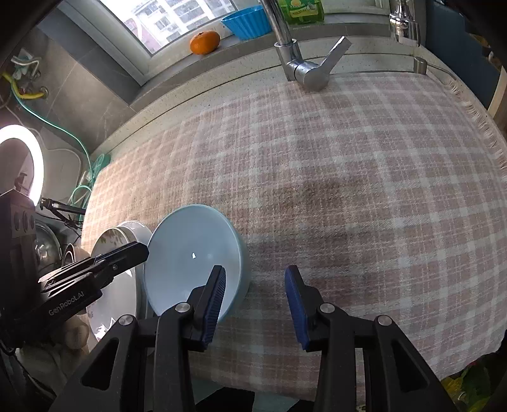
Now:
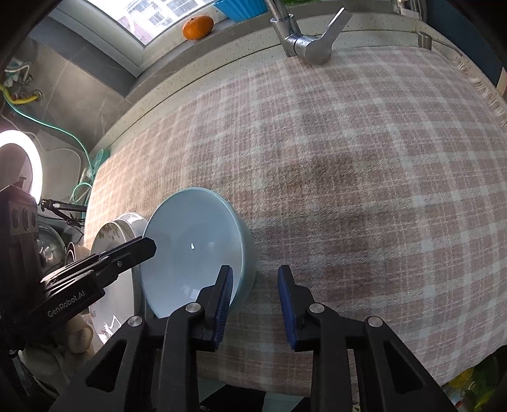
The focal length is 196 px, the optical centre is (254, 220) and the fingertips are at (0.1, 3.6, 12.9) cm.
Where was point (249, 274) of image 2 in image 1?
[244, 283]
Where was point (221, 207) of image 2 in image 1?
[221, 223]
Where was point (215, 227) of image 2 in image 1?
[215, 240]
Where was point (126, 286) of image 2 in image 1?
[127, 289]
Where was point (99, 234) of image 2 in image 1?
[100, 239]
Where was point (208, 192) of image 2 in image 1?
[209, 209]
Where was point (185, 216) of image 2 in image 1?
[189, 229]
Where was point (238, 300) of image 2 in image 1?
[233, 306]
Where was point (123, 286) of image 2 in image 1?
[123, 289]
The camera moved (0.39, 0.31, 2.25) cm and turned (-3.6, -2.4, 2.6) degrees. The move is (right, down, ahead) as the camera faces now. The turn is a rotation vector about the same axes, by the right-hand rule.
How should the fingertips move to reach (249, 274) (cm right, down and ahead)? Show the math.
Same point in image 1: (244, 283)
Lens distortion: small
Without the rotation = (244, 283) rotated by (3.6, 2.4, -2.6) degrees = (255, 270)
Disparity in x = 255 − 249 = 6 px, too small to triangulate
Depth ≈ 11.6 cm
Right of the camera = (x − centre x) × depth / focal length = (249 − 254) × 11.6 / 196 = -0.3 cm
Down from the camera = (y − centre y) × depth / focal length = (274 − 220) × 11.6 / 196 = 3.2 cm
From the fingertips = (right, down, depth) − fingertips = (-0.3, 3.2, 11.6) − (0.1, 3.6, 12.9) = (-0.4, -0.4, -1.3) cm
Is that point where the fingertips would close? yes
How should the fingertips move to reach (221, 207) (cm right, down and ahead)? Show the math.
Same point in image 1: (221, 223)
Lens distortion: small
Without the rotation = (221, 223) rotated by (3.6, 2.4, -2.6) degrees = (229, 212)
Disparity in x = 229 − 221 = 8 px, too small to triangulate
Depth ≈ 13.8 cm
Right of the camera = (x − centre x) × depth / focal length = (221 − 254) × 13.8 / 196 = -2.3 cm
Down from the camera = (y − centre y) × depth / focal length = (207 − 220) × 13.8 / 196 = -0.9 cm
From the fingertips = (right, down, depth) − fingertips = (-2.3, -0.9, 13.8) − (0.1, 3.6, 12.9) = (-2.4, -4.5, 0.9) cm
Is that point where the fingertips would close? no
